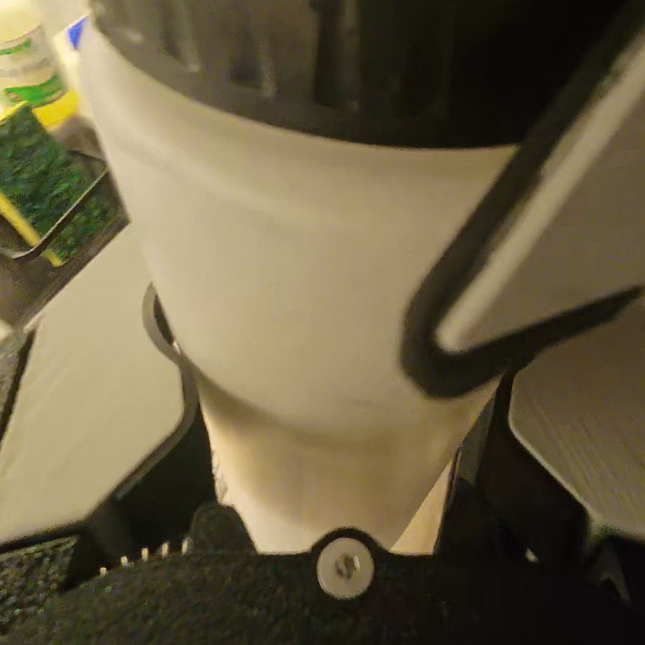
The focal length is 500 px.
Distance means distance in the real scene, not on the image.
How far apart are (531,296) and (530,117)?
17 millimetres

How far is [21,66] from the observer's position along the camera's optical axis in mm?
483

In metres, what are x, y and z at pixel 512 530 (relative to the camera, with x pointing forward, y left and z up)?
(0.078, -0.029, -0.030)

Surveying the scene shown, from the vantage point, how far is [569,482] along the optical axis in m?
0.07

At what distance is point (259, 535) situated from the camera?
5.07 inches

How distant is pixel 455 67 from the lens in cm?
3.4

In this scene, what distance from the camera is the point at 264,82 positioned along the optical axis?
3.9 centimetres

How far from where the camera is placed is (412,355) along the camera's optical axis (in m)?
0.06

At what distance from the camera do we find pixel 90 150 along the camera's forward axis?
0.60 m

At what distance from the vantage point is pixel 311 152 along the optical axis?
43 mm

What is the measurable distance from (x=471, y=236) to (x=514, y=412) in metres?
0.04

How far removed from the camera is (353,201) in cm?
4.5

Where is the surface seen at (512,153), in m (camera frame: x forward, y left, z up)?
(0.039, -0.016, 0.014)

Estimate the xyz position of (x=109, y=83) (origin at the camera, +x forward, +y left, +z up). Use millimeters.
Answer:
(50, 22, 25)
